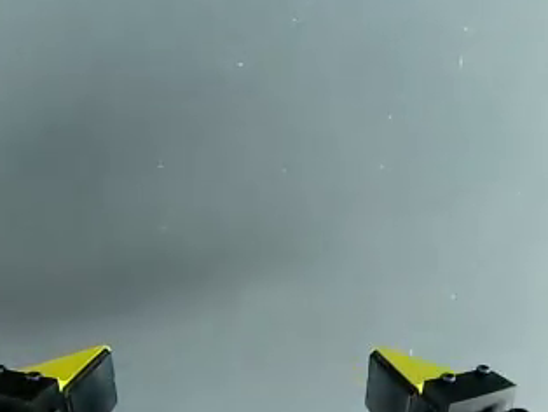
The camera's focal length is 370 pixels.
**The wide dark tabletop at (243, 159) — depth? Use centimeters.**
~21.4 cm

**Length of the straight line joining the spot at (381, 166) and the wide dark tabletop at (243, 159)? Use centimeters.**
~8.9 cm

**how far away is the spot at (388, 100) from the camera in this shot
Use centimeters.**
~23.4 cm

